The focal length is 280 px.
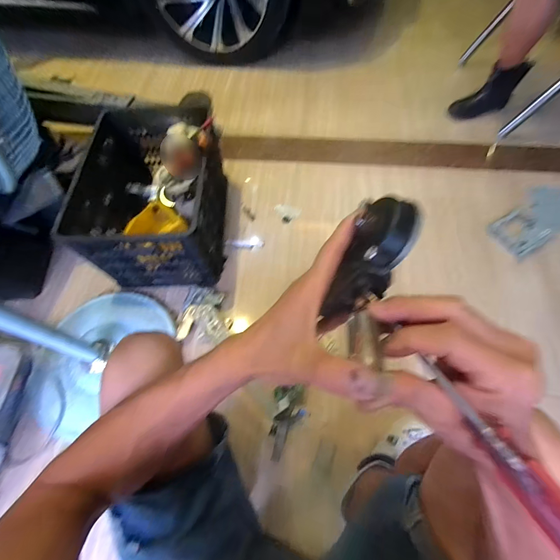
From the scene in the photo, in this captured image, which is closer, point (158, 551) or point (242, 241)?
point (158, 551)

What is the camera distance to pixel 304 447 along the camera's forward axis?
684 millimetres

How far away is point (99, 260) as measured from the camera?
733 mm

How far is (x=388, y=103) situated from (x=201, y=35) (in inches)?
36.55

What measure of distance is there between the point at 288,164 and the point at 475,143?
29.37 inches

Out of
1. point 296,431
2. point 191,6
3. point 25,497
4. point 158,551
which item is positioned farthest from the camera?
point 191,6

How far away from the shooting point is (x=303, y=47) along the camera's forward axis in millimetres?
1290

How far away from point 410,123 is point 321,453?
1.239 meters

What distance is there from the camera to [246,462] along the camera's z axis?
66.1 cm

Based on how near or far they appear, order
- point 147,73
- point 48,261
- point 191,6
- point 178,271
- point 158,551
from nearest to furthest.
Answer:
point 158,551
point 178,271
point 48,261
point 191,6
point 147,73

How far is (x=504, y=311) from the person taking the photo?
0.843 meters

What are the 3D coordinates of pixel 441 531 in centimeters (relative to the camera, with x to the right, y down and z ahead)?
(16.7, 26.0, 29.6)

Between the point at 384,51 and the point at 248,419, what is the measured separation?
1682 mm

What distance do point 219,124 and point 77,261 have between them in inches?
31.15

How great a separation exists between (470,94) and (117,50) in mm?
1684

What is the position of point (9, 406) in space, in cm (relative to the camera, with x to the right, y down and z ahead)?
(-61.5, 28.7, 63.1)

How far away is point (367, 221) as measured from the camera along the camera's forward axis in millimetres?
221

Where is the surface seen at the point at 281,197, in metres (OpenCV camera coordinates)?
(0.004, -0.298, 1.019)

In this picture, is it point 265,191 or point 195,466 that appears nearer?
point 195,466

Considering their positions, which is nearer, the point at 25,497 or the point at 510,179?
the point at 25,497

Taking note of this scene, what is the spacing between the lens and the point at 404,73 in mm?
1262

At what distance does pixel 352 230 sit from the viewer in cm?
22.7

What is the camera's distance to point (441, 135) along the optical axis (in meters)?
1.137
